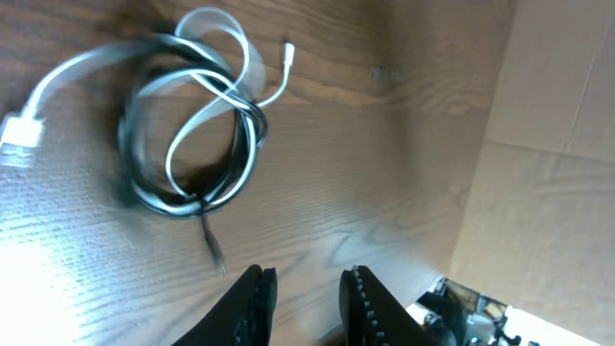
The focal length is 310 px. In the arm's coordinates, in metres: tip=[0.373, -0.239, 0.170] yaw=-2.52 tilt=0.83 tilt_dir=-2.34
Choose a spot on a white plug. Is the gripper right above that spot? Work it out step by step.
White plug: pixel (22, 129)
Spot straight below the gripper: (117, 163)
Gap right in the image ≈ -0.042 m
Gap up in the image ≈ 0.029 m
Image right, in the arm's axes = (cos(yaw), sin(yaw)) = (cos(-2.52), sin(-2.52)) = (-0.813, -0.582)
Image up, in the arm's axes = (-sin(yaw), cos(yaw)) = (0.582, -0.813)
Move = gap right × image right + gap up × image up = -0.042 × (-0.813, -0.582) + 0.029 × (0.582, -0.813) = (0.051, 0.001) m
New position = tip + move = (0.373, -0.239) + (0.051, 0.001) = (0.424, -0.238) m
Length of the move = √(0.051² + 0.001²) = 0.051 m
Lined up (within 0.02 m)? 0.051 ≥ 0.02, so no
